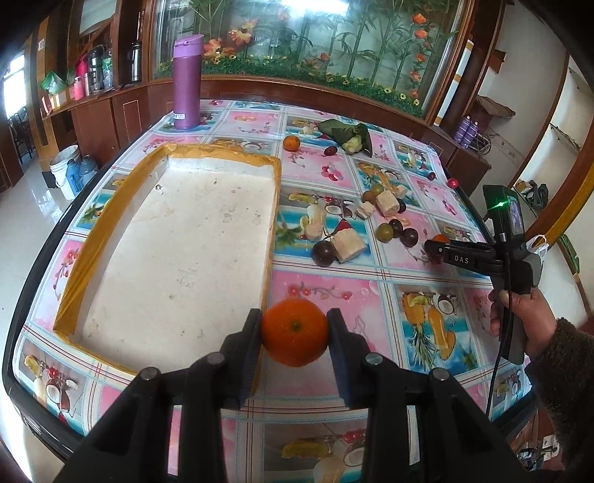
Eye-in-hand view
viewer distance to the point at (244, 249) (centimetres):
24.3
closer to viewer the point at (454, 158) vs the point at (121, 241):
point at (121, 241)
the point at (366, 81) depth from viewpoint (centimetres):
101.6
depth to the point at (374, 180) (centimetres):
39.5
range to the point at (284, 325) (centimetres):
10.2
